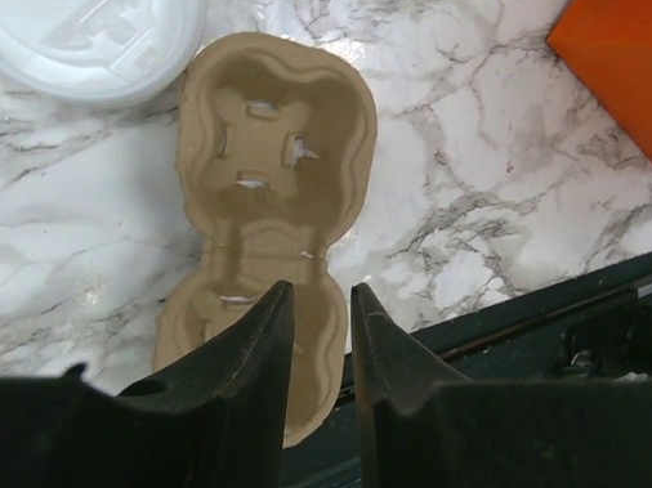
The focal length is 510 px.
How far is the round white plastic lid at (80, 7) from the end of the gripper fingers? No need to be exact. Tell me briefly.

Right now, the round white plastic lid at (80, 7) is 15 centimeters from the gripper tips.

